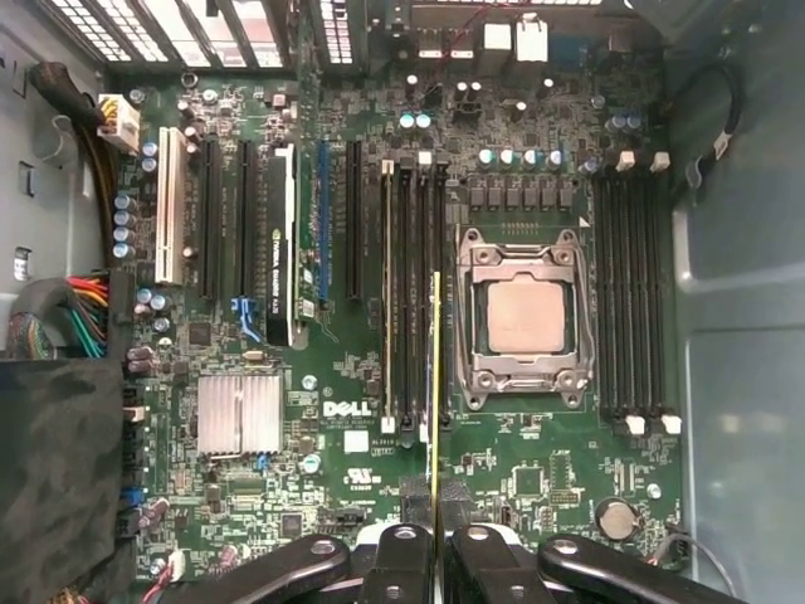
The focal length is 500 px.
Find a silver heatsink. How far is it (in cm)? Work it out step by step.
Location: (242, 408)
Edge pixels: (198, 414), (283, 414)
Apparent size = 283 - 198 = 85 px
Real size ≈ 4.5 cm
Depth = focal length * real size / apparent size = 500 * 4.5 / 85 = 26.5 cm
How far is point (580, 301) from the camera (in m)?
0.285
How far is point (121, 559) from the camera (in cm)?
25.6
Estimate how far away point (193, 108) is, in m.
0.287
